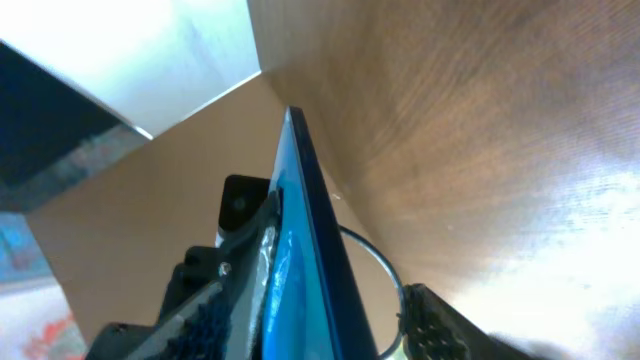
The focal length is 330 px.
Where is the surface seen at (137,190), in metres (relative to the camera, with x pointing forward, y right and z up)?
(0.869, -0.484, -0.030)

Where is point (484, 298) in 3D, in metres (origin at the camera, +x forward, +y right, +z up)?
(0.434, 0.225, -0.160)

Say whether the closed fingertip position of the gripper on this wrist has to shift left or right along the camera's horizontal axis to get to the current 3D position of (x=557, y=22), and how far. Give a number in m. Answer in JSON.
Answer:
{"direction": "right", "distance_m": 0.122}

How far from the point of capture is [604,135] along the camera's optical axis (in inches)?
6.83

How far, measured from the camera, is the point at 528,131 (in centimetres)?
21.6

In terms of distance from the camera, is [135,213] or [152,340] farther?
[135,213]

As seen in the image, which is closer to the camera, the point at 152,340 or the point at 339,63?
the point at 152,340

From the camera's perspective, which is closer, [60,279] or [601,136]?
[601,136]

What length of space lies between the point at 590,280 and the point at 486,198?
0.315 feet

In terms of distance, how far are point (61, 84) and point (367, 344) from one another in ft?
2.712

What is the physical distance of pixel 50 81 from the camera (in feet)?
2.082

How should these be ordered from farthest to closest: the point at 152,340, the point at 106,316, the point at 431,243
1. the point at 106,316
2. the point at 431,243
3. the point at 152,340

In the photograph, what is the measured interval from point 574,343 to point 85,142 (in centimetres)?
112.4

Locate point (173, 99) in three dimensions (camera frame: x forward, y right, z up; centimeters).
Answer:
(81.6, -36.3, 20.2)

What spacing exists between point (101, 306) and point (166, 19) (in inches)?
28.15

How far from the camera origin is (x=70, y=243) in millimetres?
849

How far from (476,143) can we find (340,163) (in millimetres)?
457

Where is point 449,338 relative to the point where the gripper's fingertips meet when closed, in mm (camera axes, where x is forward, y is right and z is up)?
(-30, 27, 3)

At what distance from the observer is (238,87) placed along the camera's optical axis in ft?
3.040

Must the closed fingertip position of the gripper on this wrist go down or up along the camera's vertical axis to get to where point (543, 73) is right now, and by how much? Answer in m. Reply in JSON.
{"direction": "up", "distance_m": 0.096}

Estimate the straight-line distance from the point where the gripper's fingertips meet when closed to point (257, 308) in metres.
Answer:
0.054

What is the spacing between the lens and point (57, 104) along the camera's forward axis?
0.711m

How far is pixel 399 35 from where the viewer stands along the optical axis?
0.281 meters

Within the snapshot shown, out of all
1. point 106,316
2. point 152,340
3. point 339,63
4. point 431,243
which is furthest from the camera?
point 106,316

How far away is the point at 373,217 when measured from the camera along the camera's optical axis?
71.9cm

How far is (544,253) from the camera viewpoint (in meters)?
0.271

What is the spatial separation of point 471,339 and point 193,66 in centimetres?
80.6
